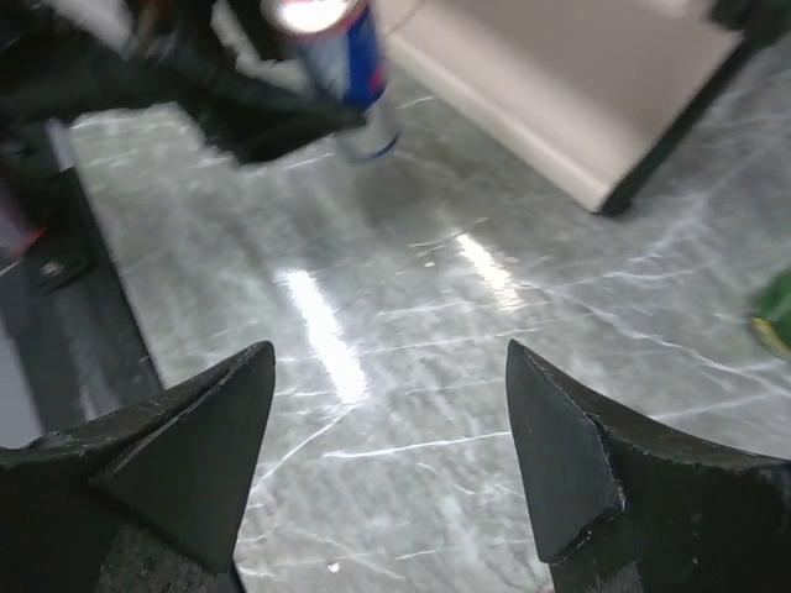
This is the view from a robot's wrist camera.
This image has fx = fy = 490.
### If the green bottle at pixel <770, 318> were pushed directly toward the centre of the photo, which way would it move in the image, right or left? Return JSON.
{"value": "left"}

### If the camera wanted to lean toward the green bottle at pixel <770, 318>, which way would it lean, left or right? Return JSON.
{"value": "right"}

